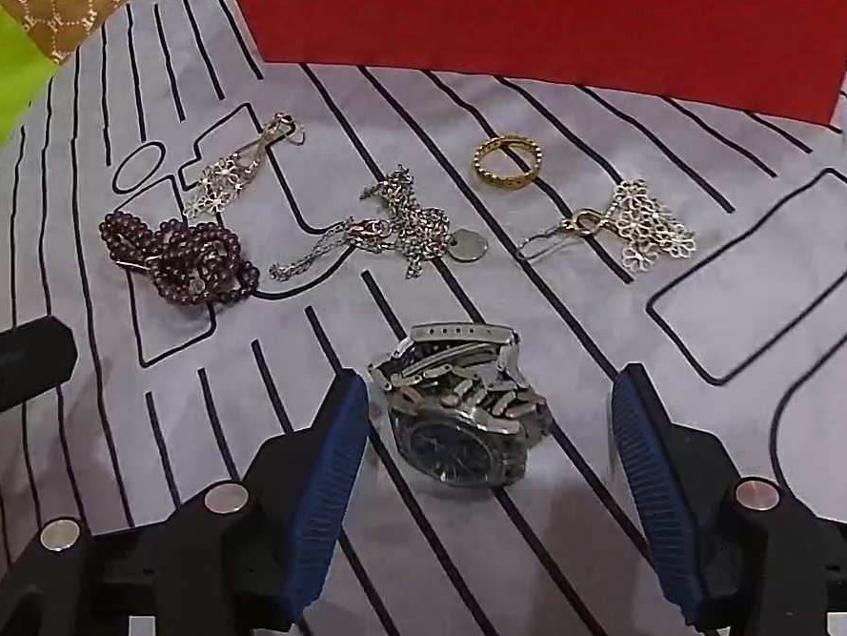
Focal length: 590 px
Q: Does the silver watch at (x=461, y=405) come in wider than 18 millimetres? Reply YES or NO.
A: YES
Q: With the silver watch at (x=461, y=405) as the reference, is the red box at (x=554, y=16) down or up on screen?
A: up
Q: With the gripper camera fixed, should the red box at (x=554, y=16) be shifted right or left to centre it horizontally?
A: left
